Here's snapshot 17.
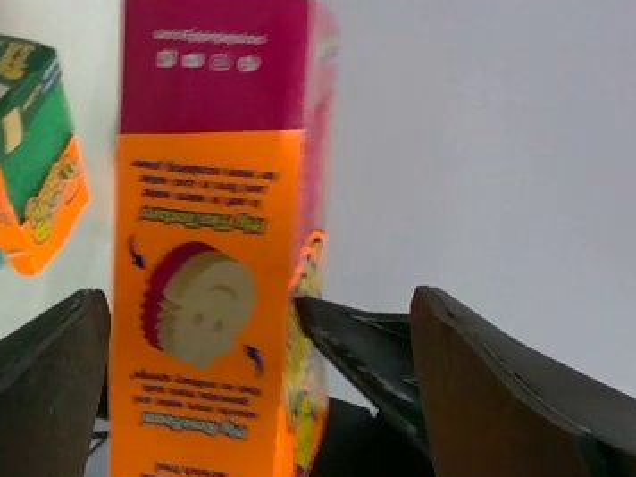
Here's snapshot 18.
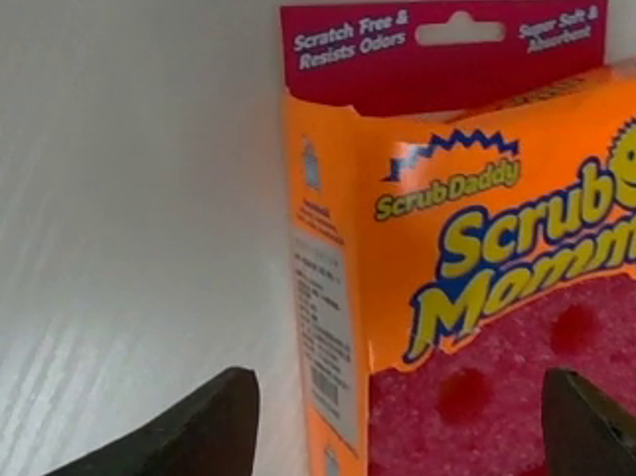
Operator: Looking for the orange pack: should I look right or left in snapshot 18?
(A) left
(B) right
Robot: (B) right
